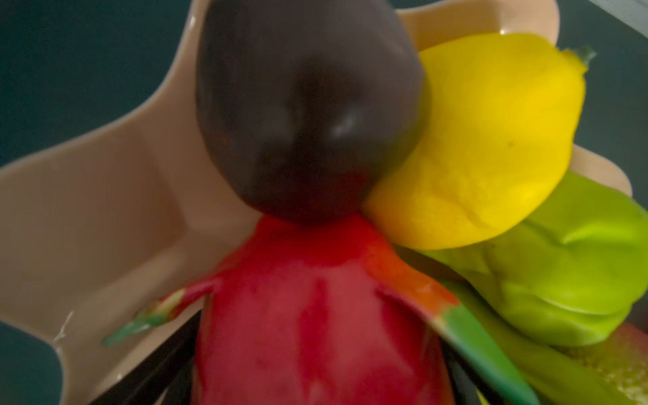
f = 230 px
Where along the depth axis is point column 486, row 389, counting from the camera?
A: 6 cm
B: 2 cm
C: 10 cm
D: 4 cm
A

Where along the depth axis is point column 509, row 244, counting from the camera?
A: 9 cm
B: 6 cm
C: 12 cm
A

Where along the depth axis is point column 574, row 250, counting from the camera?
A: 8 cm
B: 2 cm
C: 5 cm
D: 4 cm
A

Where along the depth axis is point column 517, row 250, counting from the camera?
A: 4 cm
B: 2 cm
C: 8 cm
C

Where along the depth axis is point column 447, row 352, counting from the camera?
A: 7 cm
B: 11 cm
C: 5 cm
D: 16 cm
A

Where along the depth axis is point column 508, row 381, counting from the camera?
A: 6 cm
B: 4 cm
A

